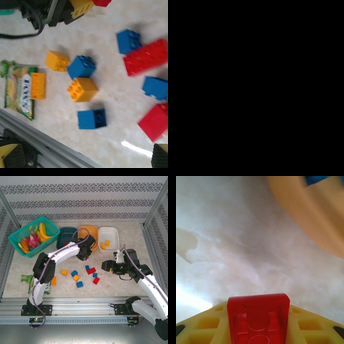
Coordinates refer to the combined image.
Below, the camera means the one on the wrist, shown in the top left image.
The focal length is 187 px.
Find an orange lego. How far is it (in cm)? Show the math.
Position in the image: (37, 85)
Endpoints: (37, 99), (38, 73)
Size in the image = √((38 - 37)² + (99 - 73)²) = 26 px
Real size ≈ 6.4 cm
Depth = focal length × real size / size in the image = 187 × 6.4 / 26 = 46.0 cm
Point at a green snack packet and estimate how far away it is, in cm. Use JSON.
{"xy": [20, 89], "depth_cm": 49.4}
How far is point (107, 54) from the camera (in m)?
0.324
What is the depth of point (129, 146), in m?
0.290
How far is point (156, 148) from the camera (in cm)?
8.8
